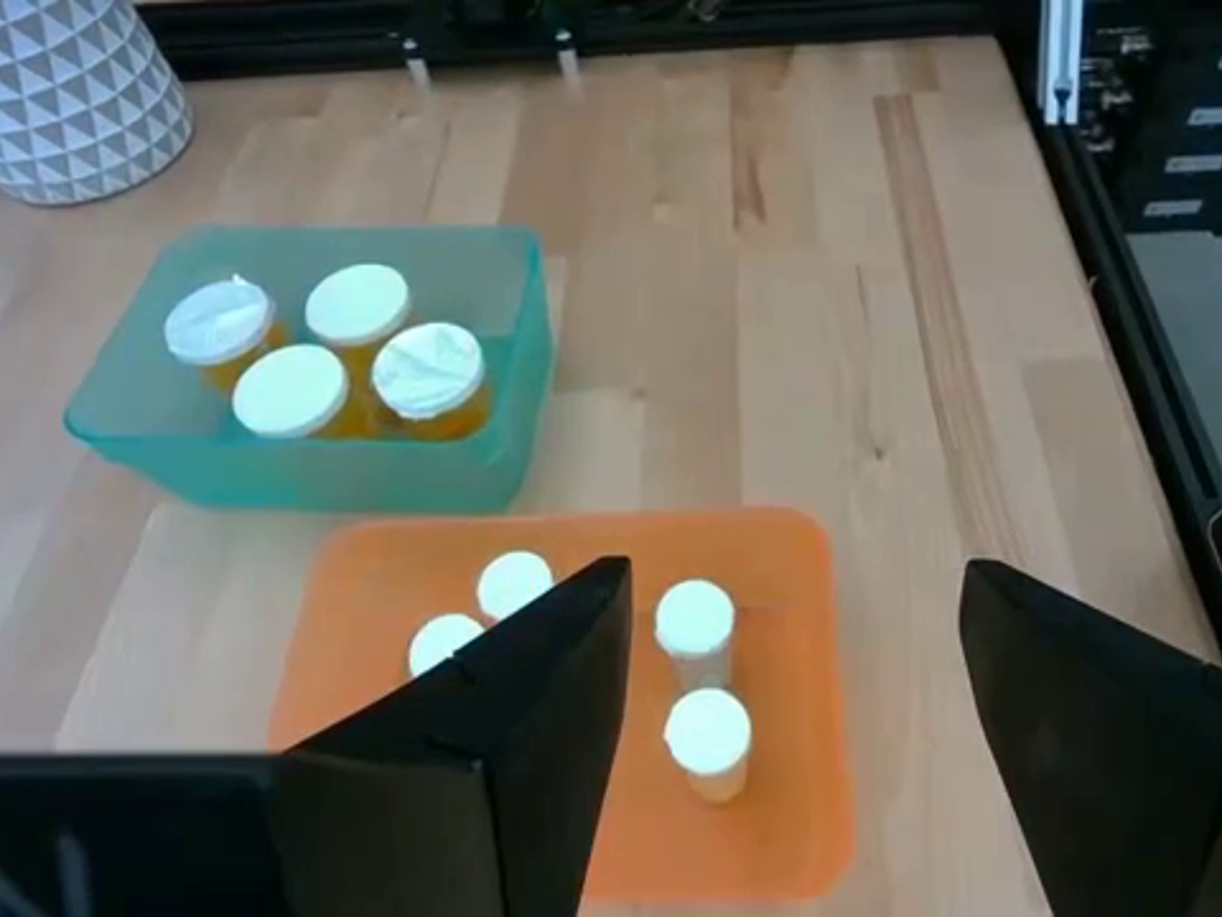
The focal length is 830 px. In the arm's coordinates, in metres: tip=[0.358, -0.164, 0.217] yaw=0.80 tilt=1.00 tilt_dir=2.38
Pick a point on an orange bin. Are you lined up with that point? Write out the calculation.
Orange bin: pixel (754, 849)
Where the gripper would land if lowered straight down: (757, 908)
Error right in the image ≈ 0.000 m
Error up in the image ≈ 0.019 m
Image right, in the arm's axes = (cos(yaw), sin(yaw)) = (cos(0.80), sin(0.80)) = (0.697, 0.717)
Image up, in the arm's axes = (-sin(yaw), cos(yaw)) = (-0.717, 0.697)
Move = error right × image right + error up × image up = 0.000 × (0.697, 0.717) + 0.019 × (-0.717, 0.697) = (-0.014, 0.013) m
New position = tip + move = (0.358, -0.164) + (-0.014, 0.013) = (0.344, -0.151) m
Distance to move = √((-0.014)² + 0.013²) = 0.019 m
Lined up (within 0.02 m)? 0.019 < 0.02, so yes
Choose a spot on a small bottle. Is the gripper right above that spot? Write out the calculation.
Small bottle: pixel (434, 390)
Where the gripper would land if lowered straight down: (757, 908)
Error right in the image ≈ -0.128 m
Error up in the image ≈ 0.176 m
Image right, in the arm's axes = (cos(yaw), sin(yaw)) = (cos(0.80), sin(0.80)) = (0.697, 0.717)
Image up, in the arm's axes = (-sin(yaw), cos(yaw)) = (-0.717, 0.697)
Move = error right × image right + error up × image up = -0.128 × (0.697, 0.717) + 0.176 × (-0.717, 0.697) = (-0.215, 0.031) m
New position = tip + move = (0.358, -0.164) + (-0.215, 0.031) = (0.143, -0.133) m
Distance to move = √((-0.215)² + 0.031²) = 0.217 m
Lined up (within 0.02 m)? 0.217 ≥ 0.02, so no
